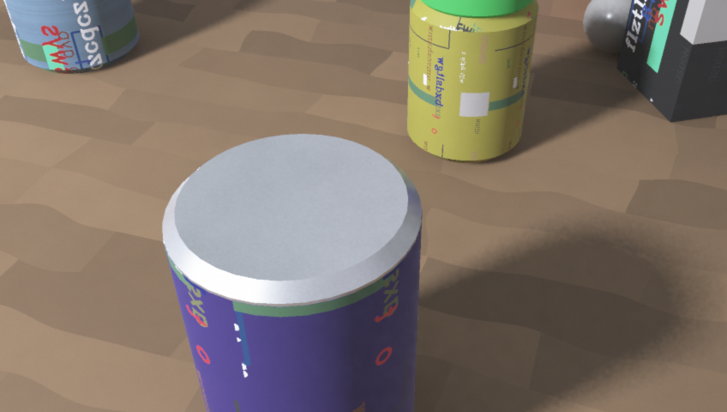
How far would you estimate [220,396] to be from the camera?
8.64 inches

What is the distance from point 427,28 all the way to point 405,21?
0.191 metres

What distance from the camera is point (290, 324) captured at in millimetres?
187

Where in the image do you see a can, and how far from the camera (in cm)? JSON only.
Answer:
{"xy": [298, 276], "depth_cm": 18.4}

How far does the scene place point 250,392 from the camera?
0.208 metres

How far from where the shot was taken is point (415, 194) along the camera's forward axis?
21.3 cm

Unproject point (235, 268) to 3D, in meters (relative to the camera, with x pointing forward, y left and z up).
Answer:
(0.187, 0.033, -0.016)

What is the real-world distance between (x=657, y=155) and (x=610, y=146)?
0.026m

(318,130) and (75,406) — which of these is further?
(318,130)

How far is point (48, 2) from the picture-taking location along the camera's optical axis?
0.456 metres

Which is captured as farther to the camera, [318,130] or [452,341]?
[318,130]

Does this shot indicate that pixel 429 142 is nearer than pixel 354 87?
Yes

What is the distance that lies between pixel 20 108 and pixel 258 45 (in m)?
0.162

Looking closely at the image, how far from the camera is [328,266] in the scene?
0.187 m

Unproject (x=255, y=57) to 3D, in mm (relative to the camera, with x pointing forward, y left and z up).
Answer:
(507, 74, 102)

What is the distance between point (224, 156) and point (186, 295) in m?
0.048

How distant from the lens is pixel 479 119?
382 mm

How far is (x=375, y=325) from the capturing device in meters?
0.199
